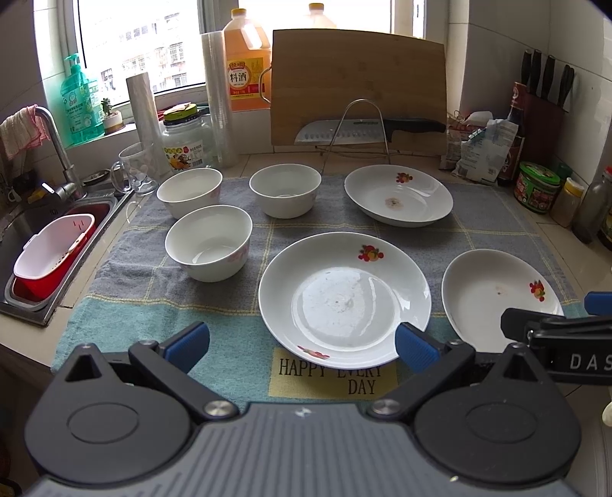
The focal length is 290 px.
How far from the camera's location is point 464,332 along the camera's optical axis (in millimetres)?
269

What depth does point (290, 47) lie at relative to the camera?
44.4 cm

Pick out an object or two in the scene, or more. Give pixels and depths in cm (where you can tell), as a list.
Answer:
- sink (20, 231)
- cutting board (357, 84): 46.7 cm
- checked towel (126, 290): 33.0 cm
- wire rack (384, 129)

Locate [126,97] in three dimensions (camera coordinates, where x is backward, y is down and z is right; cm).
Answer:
(-63.5, -48.1, -52.9)

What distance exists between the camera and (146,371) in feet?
0.241

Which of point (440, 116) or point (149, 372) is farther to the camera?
point (440, 116)

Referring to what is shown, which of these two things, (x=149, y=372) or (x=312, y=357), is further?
(x=312, y=357)

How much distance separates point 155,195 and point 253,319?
372 mm

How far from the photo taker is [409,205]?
44.4cm

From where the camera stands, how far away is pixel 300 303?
0.999 feet

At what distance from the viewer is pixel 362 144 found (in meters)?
0.513

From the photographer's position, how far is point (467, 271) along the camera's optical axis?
1.051 feet

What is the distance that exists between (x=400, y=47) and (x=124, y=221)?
631 millimetres

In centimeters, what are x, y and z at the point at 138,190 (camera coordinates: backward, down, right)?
(-51.5, -13.9, -34.3)

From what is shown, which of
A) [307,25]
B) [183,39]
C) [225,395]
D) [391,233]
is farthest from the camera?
[183,39]

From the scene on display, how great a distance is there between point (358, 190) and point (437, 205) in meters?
0.134

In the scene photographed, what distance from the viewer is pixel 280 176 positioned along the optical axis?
0.456 m

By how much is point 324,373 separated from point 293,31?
0.580m
